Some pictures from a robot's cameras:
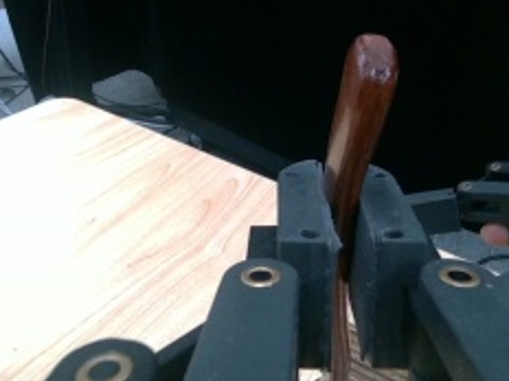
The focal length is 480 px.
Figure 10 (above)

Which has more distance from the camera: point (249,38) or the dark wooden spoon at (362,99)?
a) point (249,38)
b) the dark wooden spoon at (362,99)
a
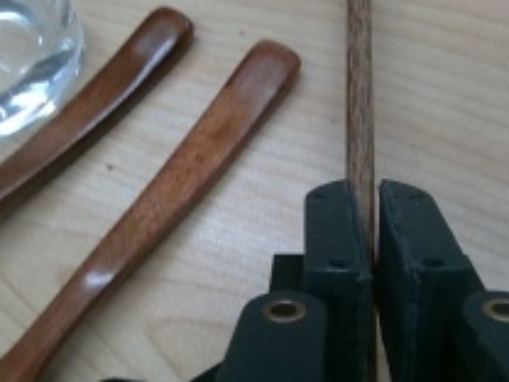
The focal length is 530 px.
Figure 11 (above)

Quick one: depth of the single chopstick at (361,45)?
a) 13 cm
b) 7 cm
a
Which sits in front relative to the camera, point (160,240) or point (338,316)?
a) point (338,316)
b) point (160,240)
a
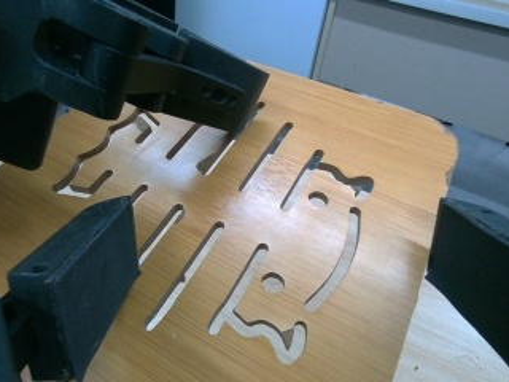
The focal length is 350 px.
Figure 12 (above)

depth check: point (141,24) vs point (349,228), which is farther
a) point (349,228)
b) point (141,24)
a
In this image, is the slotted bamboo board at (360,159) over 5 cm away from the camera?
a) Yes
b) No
a
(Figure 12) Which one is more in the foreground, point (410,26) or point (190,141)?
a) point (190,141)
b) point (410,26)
a
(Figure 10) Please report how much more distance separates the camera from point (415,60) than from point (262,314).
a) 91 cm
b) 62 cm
a
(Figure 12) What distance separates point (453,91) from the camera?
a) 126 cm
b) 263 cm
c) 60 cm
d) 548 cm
a
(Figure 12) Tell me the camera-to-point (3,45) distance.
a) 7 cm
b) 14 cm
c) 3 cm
a
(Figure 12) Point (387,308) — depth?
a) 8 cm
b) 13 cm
a
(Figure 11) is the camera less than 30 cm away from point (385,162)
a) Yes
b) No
a
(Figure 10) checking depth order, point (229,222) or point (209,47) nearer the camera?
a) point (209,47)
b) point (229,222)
b
